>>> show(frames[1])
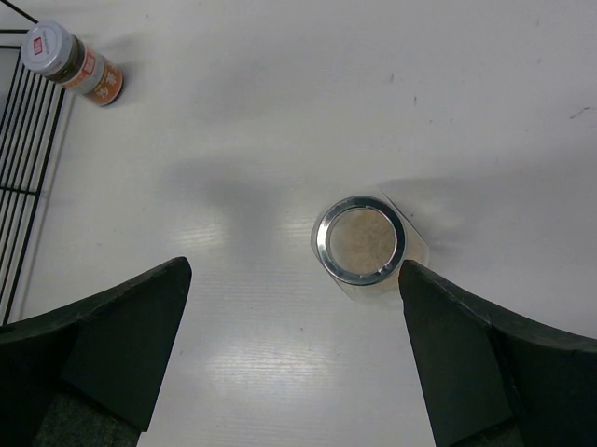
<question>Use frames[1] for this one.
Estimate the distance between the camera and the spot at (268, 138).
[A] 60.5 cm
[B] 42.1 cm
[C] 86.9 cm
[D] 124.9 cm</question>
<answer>[B]</answer>
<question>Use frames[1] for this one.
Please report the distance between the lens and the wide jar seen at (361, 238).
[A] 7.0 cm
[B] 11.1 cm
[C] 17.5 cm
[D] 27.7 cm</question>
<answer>[D]</answer>
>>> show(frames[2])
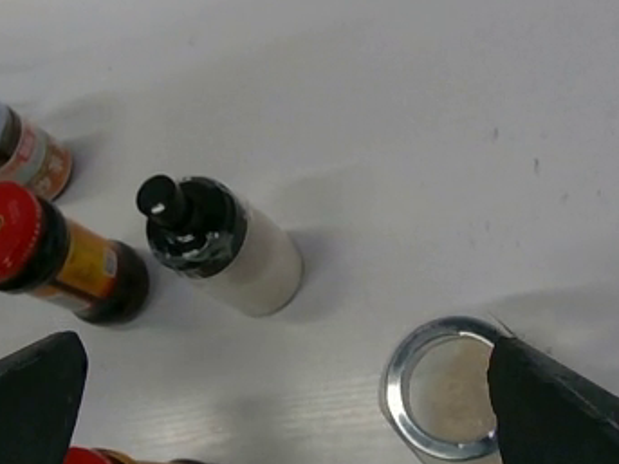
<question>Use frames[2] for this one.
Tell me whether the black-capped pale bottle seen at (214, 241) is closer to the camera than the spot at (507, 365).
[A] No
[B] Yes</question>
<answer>[A]</answer>
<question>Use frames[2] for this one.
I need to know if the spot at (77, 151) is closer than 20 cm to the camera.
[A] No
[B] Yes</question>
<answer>[A]</answer>
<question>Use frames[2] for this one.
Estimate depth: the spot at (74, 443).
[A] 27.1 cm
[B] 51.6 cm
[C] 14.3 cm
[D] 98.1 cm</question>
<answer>[B]</answer>
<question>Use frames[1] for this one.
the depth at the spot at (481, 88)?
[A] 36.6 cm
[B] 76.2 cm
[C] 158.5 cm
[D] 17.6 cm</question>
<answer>[A]</answer>
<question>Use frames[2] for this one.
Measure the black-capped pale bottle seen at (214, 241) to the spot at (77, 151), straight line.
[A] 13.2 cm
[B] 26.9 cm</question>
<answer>[B]</answer>
